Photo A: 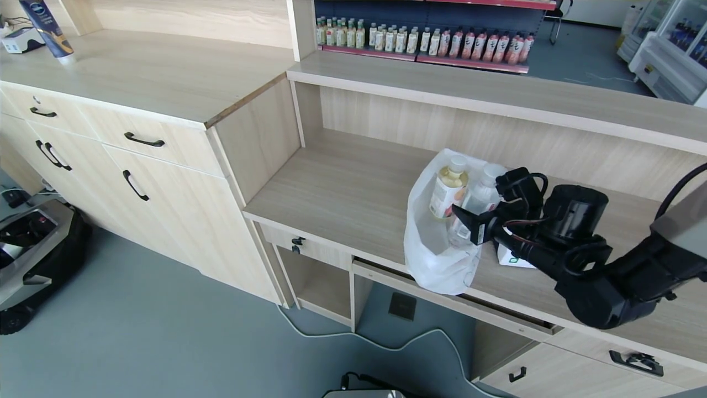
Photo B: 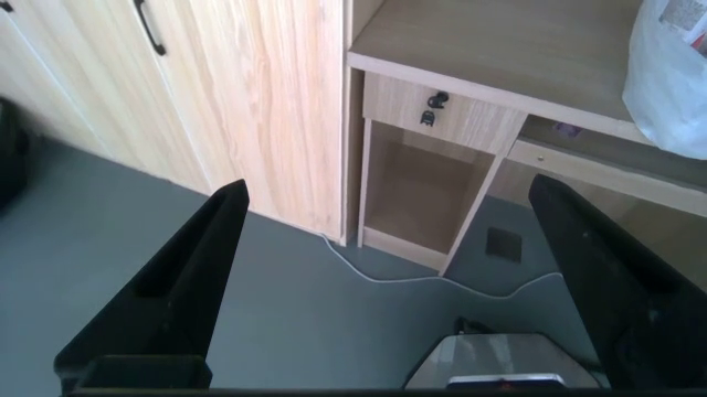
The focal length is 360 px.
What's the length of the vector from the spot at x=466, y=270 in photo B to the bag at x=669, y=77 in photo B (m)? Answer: The estimated distance from the bag at x=669, y=77 in photo B to the spot at x=466, y=270 in photo B is 0.789 m.
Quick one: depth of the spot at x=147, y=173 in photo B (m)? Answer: The estimated depth of the spot at x=147, y=173 in photo B from the camera is 1.381 m.
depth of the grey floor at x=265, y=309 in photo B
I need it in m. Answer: The depth of the grey floor at x=265, y=309 in photo B is 1.078 m.
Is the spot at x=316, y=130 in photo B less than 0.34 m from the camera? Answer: No
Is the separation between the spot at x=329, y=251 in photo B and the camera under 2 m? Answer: Yes
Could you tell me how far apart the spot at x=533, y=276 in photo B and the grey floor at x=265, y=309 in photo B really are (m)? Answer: The 3D distance between the spot at x=533, y=276 in photo B and the grey floor at x=265, y=309 in photo B comes to 0.849 m.
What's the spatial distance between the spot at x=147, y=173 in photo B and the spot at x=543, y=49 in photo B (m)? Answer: Taking depth into account, the spot at x=147, y=173 in photo B and the spot at x=543, y=49 in photo B are 1.362 m apart.
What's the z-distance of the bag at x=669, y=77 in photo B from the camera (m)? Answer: Looking through the camera, the bag at x=669, y=77 in photo B is about 0.487 m away.
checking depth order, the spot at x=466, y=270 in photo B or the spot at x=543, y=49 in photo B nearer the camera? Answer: Of the spot at x=466, y=270 in photo B and the spot at x=543, y=49 in photo B, the one in front from the camera's view is the spot at x=543, y=49 in photo B.
